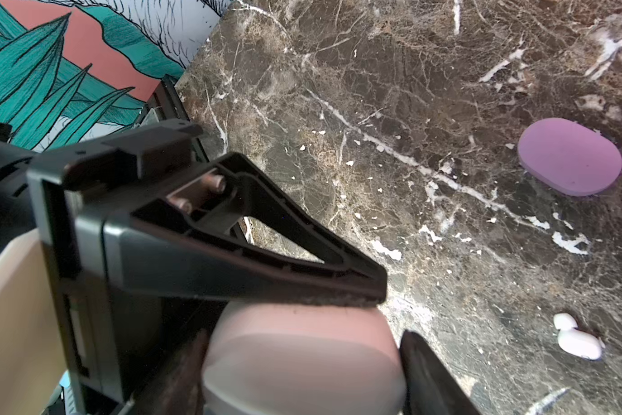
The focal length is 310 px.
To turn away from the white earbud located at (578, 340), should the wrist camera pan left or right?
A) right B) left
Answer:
B
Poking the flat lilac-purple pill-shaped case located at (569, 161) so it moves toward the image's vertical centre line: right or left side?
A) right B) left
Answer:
A
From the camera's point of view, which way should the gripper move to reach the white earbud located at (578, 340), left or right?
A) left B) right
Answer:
B
